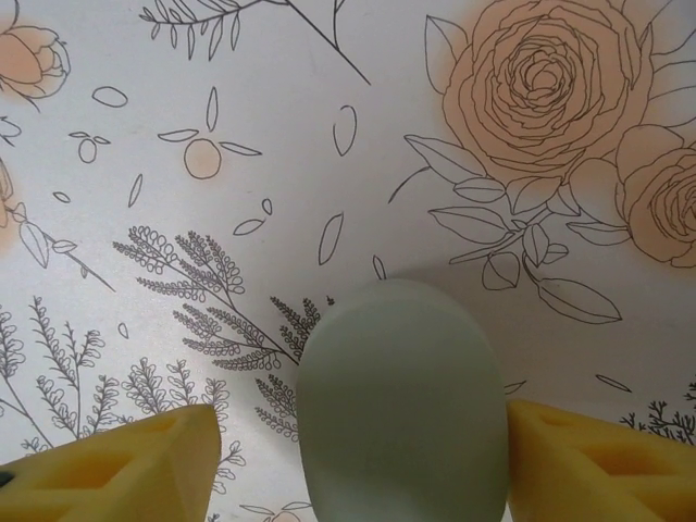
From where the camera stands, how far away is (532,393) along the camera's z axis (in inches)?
4.03

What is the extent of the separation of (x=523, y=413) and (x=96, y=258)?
0.344ft

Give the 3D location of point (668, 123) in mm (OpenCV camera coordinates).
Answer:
(67, -29, 89)

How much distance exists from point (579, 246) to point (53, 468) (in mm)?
109

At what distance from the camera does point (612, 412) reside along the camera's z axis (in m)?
0.102

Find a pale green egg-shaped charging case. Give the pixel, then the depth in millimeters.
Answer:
(404, 407), 77 millimeters

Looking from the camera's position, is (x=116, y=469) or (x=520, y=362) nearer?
(x=116, y=469)

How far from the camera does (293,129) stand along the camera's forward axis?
0.096m

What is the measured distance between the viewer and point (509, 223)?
0.096 meters

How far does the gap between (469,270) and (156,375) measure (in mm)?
84

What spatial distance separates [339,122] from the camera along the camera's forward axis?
0.310ft

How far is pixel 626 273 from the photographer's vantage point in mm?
95

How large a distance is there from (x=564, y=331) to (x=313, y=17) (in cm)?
9.1

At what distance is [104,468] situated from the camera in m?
0.071

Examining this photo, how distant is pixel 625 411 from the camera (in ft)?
0.332

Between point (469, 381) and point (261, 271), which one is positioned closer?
point (469, 381)

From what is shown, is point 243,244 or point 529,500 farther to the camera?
point 243,244

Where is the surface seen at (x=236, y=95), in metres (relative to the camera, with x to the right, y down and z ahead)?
(-0.026, -0.037, 0.095)
